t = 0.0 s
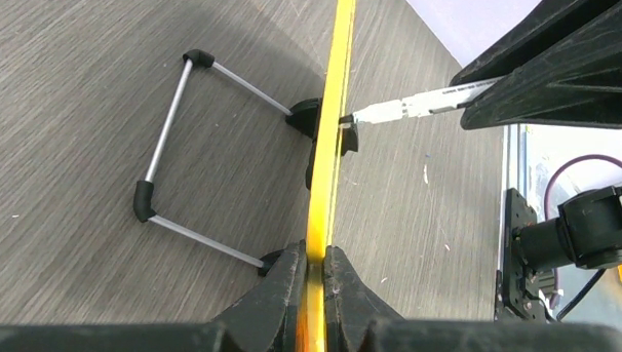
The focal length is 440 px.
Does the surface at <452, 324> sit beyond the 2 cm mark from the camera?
Yep.
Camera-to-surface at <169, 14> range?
36.4 cm.
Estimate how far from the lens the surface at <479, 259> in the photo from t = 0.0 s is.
Estimated at 53.0 cm.
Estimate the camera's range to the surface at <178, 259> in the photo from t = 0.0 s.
Maybe 28.5 cm.
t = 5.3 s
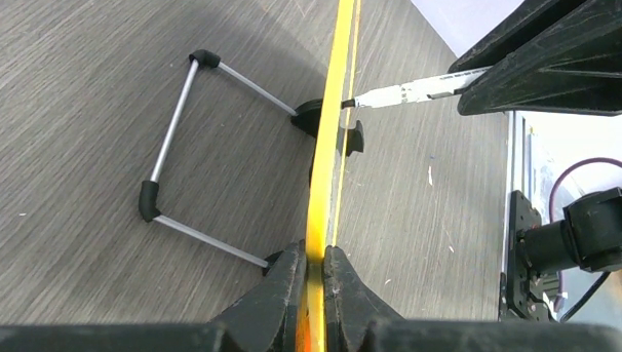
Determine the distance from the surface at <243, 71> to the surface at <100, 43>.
Looks like 11.7 cm.
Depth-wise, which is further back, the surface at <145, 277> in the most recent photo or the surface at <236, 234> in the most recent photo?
That's the surface at <236, 234> in the most recent photo.
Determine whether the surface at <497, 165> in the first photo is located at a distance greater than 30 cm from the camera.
Yep.
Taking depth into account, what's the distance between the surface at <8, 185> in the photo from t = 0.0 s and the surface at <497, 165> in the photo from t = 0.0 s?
Approximately 61.8 cm.
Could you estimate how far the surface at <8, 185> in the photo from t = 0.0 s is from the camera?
Estimated at 24.1 cm.
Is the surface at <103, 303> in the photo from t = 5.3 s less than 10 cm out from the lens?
Nope.
